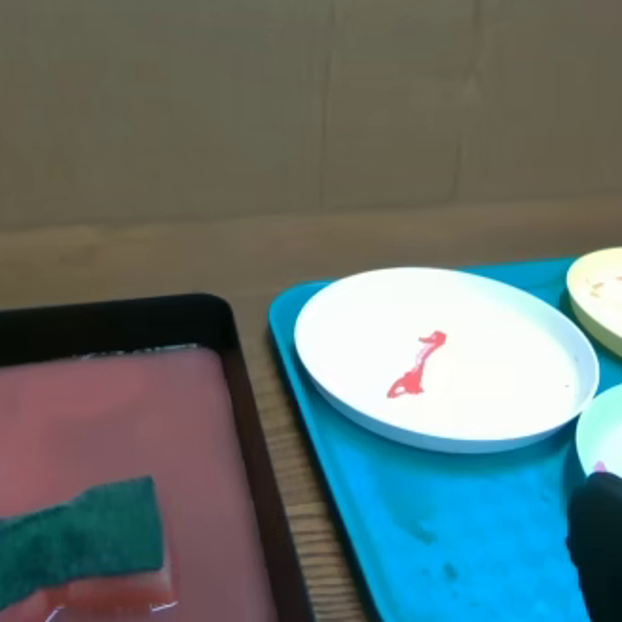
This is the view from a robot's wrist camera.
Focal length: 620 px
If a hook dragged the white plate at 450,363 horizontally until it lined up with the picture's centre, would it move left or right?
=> Left
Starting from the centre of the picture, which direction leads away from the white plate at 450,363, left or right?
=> Left
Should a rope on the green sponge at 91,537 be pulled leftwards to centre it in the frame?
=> No
